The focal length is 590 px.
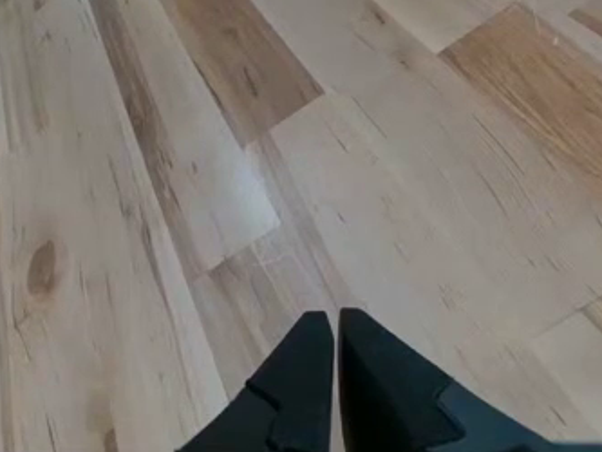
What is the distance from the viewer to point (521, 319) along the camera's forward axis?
0.555ft

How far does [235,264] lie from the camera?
223 millimetres

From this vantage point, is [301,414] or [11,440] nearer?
[301,414]

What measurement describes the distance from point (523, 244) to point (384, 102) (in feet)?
0.28

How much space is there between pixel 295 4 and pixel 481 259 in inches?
7.03

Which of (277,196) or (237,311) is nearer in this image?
(237,311)

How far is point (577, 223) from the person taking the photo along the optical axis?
17.8cm

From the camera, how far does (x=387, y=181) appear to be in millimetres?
215

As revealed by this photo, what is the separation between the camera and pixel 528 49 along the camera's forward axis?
222mm

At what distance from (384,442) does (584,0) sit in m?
0.21

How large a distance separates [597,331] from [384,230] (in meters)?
0.07

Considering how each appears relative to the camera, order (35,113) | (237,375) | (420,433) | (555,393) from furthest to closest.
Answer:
(35,113) > (237,375) > (555,393) > (420,433)

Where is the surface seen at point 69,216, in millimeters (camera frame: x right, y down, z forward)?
(-113, -5, 282)

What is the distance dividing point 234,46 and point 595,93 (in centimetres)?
17.4

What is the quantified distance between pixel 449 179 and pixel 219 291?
92 millimetres

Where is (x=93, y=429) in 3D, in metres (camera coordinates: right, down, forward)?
(-0.075, 0.074, 0.208)

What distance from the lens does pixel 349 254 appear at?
0.672ft

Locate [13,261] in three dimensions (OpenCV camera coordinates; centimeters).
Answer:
(-14.1, 1.7, 28.1)

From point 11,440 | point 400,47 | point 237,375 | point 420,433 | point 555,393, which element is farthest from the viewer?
point 400,47

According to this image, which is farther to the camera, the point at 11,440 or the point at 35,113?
the point at 35,113

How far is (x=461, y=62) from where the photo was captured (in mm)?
232

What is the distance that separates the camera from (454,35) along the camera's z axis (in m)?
0.24

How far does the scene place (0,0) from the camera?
482mm
